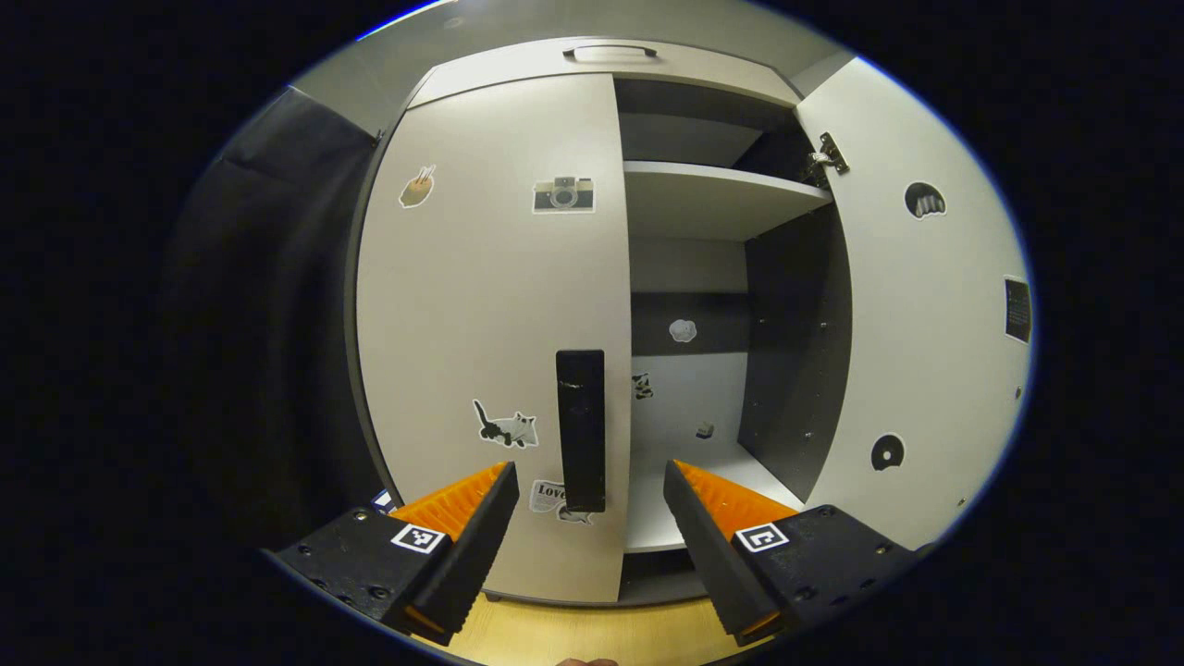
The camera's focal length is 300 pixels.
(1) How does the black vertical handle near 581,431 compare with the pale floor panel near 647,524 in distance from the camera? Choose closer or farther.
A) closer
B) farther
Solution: A
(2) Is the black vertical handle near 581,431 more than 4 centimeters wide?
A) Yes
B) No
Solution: B
